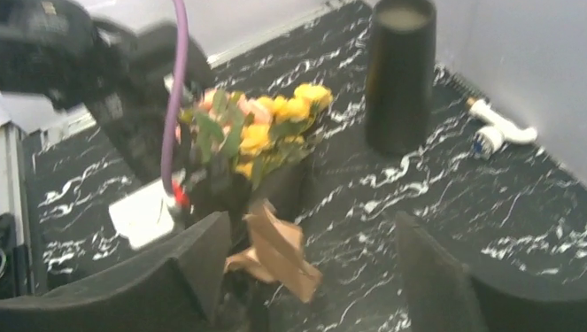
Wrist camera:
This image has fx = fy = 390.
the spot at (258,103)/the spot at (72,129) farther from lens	The spot at (72,129)
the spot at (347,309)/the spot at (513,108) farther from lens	The spot at (513,108)
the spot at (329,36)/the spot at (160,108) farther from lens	The spot at (329,36)
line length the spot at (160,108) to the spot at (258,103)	0.22 m
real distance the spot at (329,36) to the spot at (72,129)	0.53 m
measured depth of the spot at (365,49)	0.71 m
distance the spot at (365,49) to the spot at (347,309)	0.47 m
